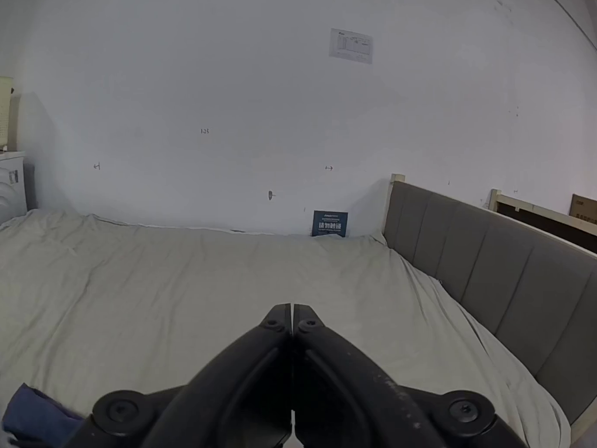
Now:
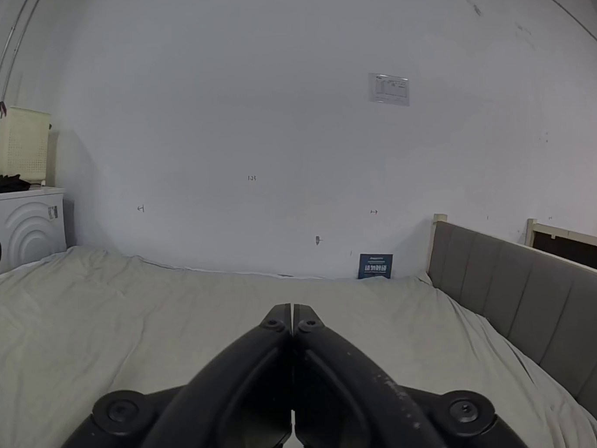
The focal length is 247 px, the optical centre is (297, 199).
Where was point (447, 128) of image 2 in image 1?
[411, 90]
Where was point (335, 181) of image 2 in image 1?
[289, 135]
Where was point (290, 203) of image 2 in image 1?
[243, 157]
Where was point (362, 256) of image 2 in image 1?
[317, 213]
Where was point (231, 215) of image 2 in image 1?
[183, 169]
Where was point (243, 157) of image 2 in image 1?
[196, 109]
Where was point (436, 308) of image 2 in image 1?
[387, 268]
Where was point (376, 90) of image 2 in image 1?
[337, 46]
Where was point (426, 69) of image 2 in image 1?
[393, 29]
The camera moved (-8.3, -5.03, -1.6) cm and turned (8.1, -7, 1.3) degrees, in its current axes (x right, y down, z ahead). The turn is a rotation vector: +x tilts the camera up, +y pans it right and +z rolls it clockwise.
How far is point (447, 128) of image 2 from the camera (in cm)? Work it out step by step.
Match in image 1: (411, 90)
Lens distortion: too large to triangulate
Depth by eye ≈ 116.3 cm
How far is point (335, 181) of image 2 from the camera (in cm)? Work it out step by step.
Match in image 1: (289, 135)
Lens distortion: small
Without the rotation = (289, 135) rotated by (-8.1, 7, -1.3) degrees = (318, 171)
Disparity in x = 318 - 335 = -17 px
Pixels from centre = 318 - 297 = 21 px
Depth = (focal length * move right - pixels from centre * move ahead) / disparity = (247 * (-8.3) - 21 * (-1.6)) / (-17) = (-2050.1 - (-33.6)) / (-17) = -2016.5 / (-17) = 118.6 cm
